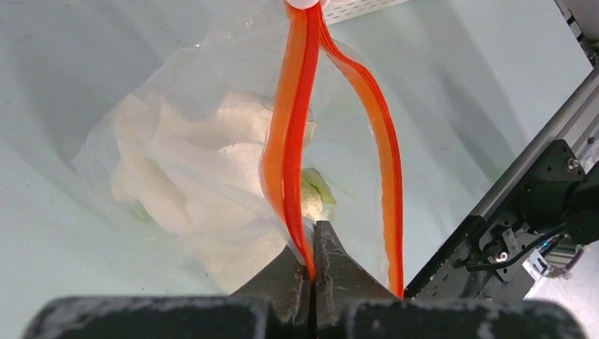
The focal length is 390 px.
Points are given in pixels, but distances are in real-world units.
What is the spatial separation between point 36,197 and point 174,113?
0.12 meters

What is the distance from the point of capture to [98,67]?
1.106ft

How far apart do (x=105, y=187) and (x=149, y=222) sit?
4.5 cm

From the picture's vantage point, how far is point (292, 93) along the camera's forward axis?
4.10 inches

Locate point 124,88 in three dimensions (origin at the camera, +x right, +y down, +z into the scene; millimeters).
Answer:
(-149, -69, 342)

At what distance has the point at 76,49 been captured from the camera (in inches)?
13.12

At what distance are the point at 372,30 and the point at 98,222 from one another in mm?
326

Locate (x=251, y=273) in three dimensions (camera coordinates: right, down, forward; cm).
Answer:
(-4.4, 9.5, 35.7)

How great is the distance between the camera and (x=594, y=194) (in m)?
0.36

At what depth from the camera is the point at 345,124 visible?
0.41 meters

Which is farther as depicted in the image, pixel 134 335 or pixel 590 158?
pixel 590 158

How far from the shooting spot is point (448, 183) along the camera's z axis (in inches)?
17.42

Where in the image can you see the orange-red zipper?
[290,144]

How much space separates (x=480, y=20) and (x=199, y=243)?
0.42 meters

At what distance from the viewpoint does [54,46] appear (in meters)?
0.33

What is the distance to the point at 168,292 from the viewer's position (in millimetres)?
339

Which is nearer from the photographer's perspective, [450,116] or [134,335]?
[134,335]
